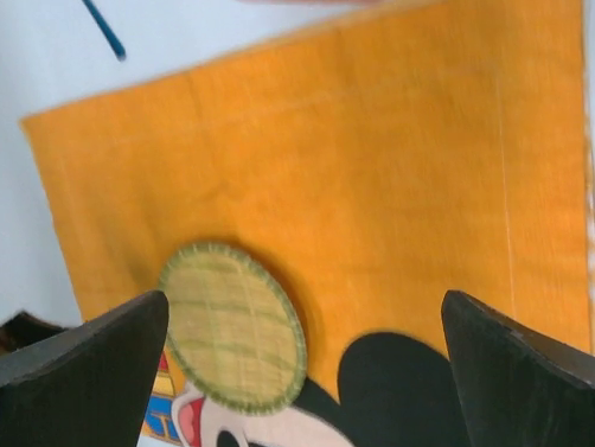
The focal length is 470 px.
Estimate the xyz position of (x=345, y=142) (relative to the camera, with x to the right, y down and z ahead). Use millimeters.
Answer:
(36, -60, 347)

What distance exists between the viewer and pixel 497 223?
30.5 centimetres

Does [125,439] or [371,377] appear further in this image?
[371,377]

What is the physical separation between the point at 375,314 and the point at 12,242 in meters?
0.533

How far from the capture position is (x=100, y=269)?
0.554m

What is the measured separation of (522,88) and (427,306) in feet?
0.545

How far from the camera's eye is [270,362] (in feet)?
1.440

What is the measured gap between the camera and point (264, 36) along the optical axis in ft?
1.184

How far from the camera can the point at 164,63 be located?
1.380 ft

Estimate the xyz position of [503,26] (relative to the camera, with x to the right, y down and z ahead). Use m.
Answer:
(0.124, -0.119, 0.275)

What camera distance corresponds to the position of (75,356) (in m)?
0.092

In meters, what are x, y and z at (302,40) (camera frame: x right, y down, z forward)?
(0.004, -0.135, 0.345)

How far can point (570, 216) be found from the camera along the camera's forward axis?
0.923 feet

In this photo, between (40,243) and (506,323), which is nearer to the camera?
(506,323)

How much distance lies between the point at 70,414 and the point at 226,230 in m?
0.343

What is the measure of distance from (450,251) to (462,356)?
0.210 m

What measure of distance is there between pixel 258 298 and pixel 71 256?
0.290 meters

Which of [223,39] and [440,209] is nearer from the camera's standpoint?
[440,209]

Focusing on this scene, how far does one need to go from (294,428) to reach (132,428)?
1.228 ft

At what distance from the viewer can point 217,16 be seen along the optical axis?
0.378 meters

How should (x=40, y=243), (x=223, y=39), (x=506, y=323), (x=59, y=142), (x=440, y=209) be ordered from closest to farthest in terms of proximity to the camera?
(x=506, y=323) → (x=440, y=209) → (x=223, y=39) → (x=59, y=142) → (x=40, y=243)

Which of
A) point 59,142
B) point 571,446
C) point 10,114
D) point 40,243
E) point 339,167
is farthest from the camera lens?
point 40,243

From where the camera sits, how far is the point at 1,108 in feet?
1.879
